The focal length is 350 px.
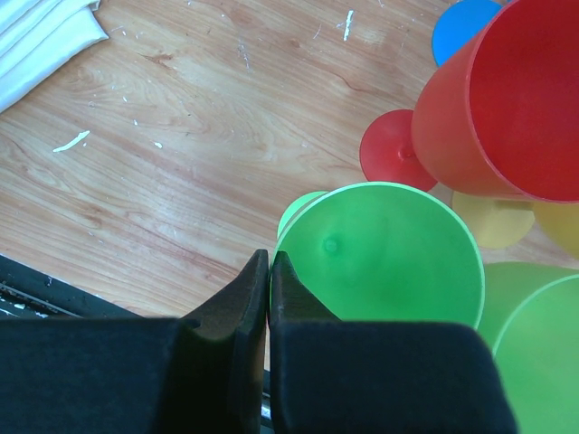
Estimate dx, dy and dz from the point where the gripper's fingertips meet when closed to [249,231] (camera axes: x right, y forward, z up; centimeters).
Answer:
(-2.5, 14.5, 0.5)

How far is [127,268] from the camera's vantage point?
0.292 meters

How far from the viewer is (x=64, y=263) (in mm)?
290

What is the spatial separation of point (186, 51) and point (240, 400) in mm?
293

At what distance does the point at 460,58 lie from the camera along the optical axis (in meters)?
0.141

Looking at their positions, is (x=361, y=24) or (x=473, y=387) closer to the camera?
(x=473, y=387)

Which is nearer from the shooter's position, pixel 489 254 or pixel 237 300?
pixel 237 300

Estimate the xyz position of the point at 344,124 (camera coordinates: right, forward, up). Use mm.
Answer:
(48, 294, 76)

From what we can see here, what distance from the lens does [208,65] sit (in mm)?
290

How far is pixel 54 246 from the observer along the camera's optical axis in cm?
29.0

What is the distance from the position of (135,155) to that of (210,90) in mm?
82

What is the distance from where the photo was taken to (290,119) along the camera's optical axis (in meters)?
0.293

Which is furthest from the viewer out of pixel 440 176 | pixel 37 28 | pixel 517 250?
pixel 517 250

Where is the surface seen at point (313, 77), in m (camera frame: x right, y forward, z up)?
(0.022, 0.293, 0.114)

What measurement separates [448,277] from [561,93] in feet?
0.374

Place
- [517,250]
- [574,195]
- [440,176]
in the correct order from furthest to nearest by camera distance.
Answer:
[517,250], [440,176], [574,195]

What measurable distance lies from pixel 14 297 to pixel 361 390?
36.0 cm

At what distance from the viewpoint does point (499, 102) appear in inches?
7.95

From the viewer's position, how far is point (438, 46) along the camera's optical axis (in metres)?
0.293

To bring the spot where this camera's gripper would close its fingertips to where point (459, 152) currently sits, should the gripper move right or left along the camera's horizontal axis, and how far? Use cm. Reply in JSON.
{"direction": "right", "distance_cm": 7.9}

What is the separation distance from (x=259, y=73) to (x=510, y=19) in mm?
192

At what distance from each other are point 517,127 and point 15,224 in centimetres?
37.2

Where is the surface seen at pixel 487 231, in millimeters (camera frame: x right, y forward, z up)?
(170, 297, -14)

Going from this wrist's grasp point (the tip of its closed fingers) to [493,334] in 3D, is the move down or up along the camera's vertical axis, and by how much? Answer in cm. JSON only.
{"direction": "down", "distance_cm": 2.7}

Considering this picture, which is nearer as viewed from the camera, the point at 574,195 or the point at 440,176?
the point at 574,195

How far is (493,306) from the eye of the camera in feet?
0.478

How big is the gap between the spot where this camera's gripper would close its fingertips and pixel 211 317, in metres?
0.071
